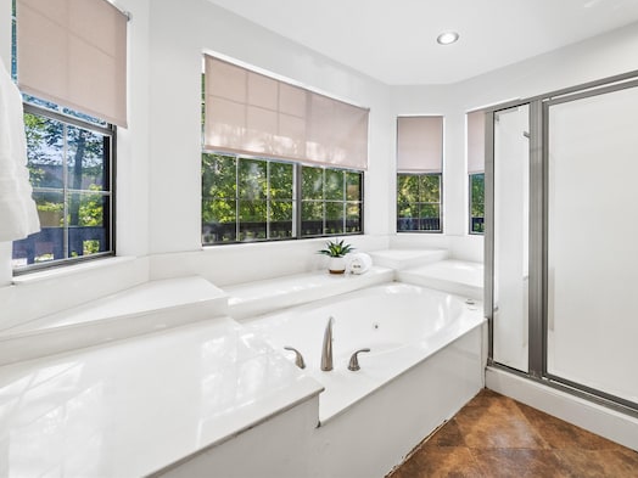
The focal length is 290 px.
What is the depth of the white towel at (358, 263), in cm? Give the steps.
Edge pixels: (347, 263), (372, 263)
True span ≈ 23.0 cm
Apparent span = 372 - 347 = 25 px
Distance from the camera = focal length × true span / apparent span = 290 × 23.0 / 25 = 266.8 cm
